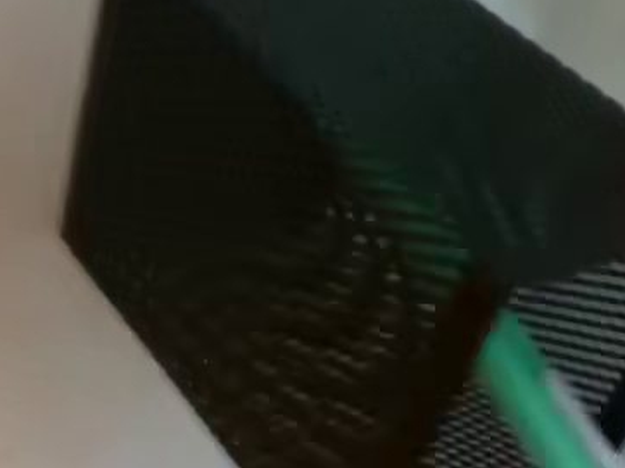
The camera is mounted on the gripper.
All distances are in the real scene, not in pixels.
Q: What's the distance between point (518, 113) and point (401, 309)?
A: 50 millimetres
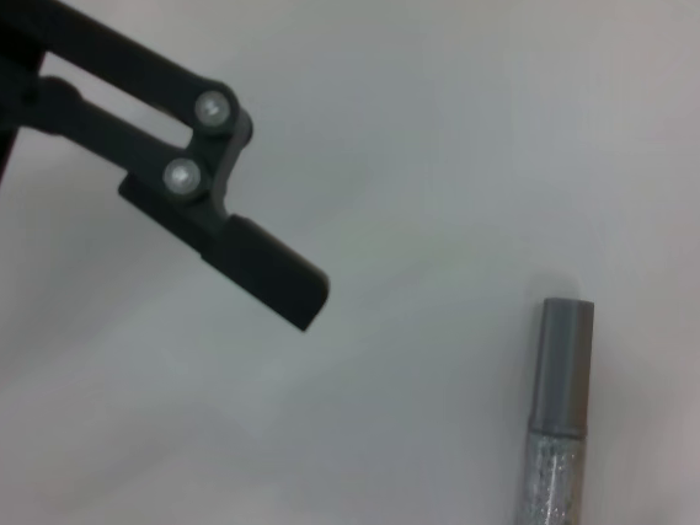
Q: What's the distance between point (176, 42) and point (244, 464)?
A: 114 millimetres
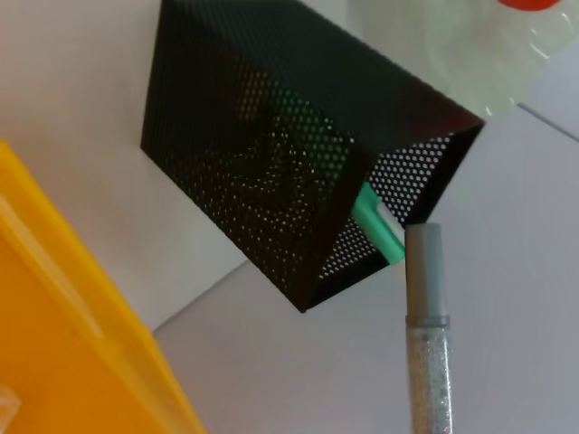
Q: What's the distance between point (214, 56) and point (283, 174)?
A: 51 millimetres
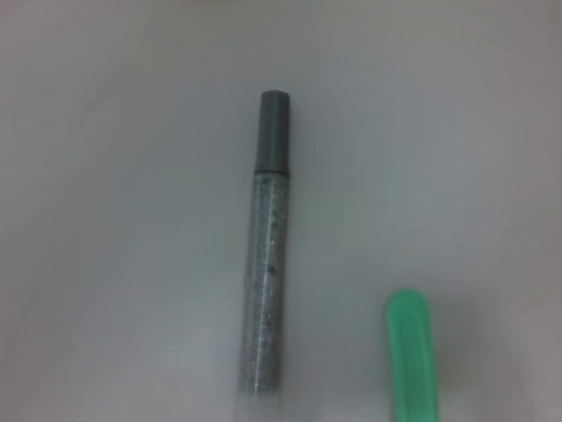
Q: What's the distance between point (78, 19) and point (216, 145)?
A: 81 millimetres
